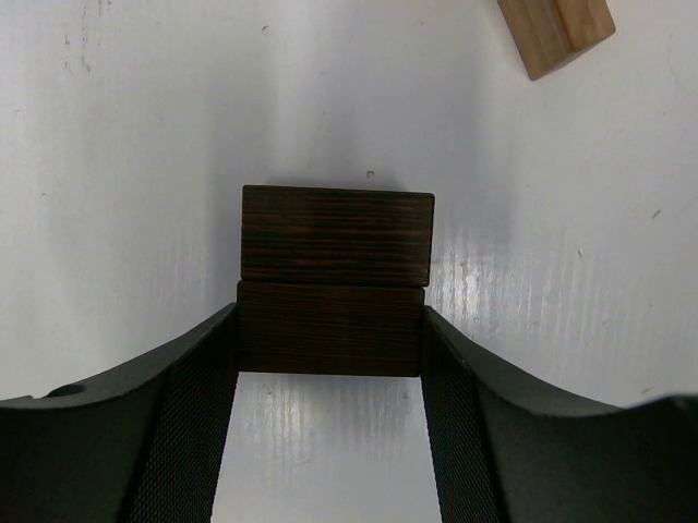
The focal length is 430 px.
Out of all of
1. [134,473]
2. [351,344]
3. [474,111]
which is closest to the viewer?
[134,473]

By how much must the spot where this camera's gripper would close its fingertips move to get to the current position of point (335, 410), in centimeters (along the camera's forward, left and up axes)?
(2.0, -0.1, -4.0)

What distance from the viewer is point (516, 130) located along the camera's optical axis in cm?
15.8

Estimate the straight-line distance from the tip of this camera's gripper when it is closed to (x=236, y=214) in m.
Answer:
0.052

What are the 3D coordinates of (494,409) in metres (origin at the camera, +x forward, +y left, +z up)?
(0.071, -0.025, -0.024)

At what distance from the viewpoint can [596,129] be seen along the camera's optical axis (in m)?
0.158

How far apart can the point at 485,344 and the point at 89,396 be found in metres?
0.138

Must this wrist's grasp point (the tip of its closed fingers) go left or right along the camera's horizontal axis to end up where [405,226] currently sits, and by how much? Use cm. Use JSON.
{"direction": "right", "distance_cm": 2.4}

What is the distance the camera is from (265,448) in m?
0.171

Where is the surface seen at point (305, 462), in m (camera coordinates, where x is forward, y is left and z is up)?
(0.172, 0.017, -0.080)

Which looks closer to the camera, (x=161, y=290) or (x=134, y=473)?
(x=134, y=473)

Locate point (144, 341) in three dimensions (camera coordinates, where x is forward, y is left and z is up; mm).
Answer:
(164, 78, -30)

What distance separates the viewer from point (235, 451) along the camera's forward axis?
0.559ft

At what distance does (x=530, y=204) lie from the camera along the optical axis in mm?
161

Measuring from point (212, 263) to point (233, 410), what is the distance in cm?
5.9

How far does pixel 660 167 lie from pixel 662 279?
0.044 m

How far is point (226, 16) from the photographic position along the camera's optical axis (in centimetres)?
15.0

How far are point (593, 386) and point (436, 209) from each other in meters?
0.097

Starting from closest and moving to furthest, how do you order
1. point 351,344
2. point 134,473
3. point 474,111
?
point 134,473 → point 351,344 → point 474,111

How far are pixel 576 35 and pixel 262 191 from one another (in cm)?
10.6

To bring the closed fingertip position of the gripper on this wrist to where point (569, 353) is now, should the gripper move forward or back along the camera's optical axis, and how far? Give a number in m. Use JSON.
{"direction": "forward", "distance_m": 0.020}

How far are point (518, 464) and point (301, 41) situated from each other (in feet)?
0.483

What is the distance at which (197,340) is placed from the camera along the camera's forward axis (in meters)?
0.109

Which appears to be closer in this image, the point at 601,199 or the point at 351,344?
the point at 351,344

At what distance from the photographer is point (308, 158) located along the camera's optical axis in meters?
0.157

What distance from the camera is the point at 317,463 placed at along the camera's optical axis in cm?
17.2

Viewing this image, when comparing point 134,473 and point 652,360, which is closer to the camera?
point 134,473
